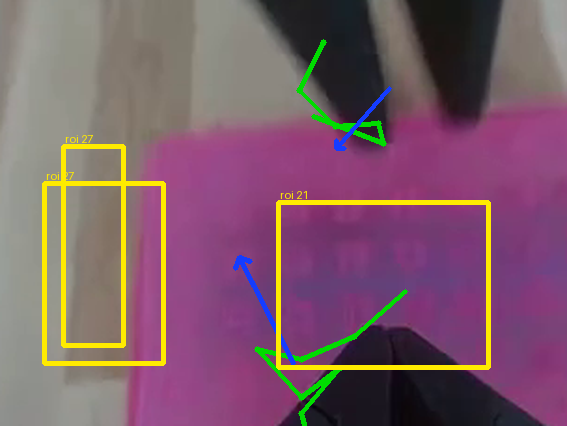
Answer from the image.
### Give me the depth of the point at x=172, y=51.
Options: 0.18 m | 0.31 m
0.31 m

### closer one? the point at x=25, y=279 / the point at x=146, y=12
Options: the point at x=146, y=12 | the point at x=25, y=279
the point at x=25, y=279

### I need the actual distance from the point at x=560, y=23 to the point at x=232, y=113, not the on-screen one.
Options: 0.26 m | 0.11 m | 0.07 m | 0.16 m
0.16 m

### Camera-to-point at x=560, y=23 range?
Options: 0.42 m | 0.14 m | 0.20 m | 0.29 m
0.29 m

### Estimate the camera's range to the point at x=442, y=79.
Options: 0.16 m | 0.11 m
0.16 m

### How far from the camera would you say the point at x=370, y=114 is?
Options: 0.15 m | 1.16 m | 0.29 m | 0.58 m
0.15 m

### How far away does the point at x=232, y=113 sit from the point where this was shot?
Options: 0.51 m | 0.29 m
0.29 m

